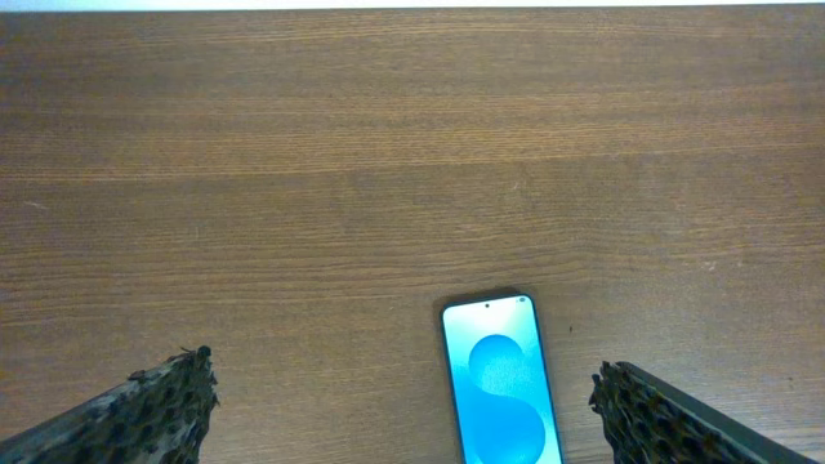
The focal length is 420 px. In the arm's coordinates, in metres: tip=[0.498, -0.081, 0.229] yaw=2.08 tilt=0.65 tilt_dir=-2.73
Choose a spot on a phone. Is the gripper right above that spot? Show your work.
Phone: pixel (503, 398)
Spot straight below the gripper: (388, 333)
Error right in the image ≈ 0.089 m
Error up in the image ≈ -0.047 m
Image right, in the arm's axes = (cos(yaw), sin(yaw)) = (cos(2.08), sin(2.08)) = (-0.487, 0.873)
Image up, in the arm's axes = (-sin(yaw), cos(yaw)) = (-0.873, -0.487)
Move = error right × image right + error up × image up = 0.089 × (-0.487, 0.873) + (-0.047) × (-0.873, -0.487) = (-0.002, 0.101) m
Target = tip + move = (0.498, -0.081) + (-0.002, 0.101) = (0.496, 0.020) m
Distance to move = √((-0.002)² + 0.101²) = 0.101 m
Lined up (within 0.02 m)? 0.101 ≥ 0.02, so no
